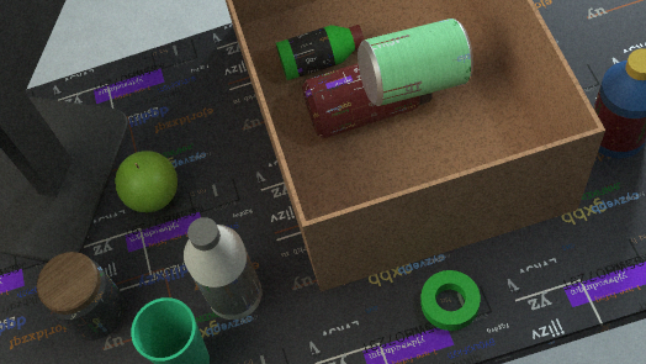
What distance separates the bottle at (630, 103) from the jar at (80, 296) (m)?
0.607 m
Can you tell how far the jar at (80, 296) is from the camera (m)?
0.901 m
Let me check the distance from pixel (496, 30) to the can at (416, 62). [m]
0.170 m
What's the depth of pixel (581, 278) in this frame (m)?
0.962 m
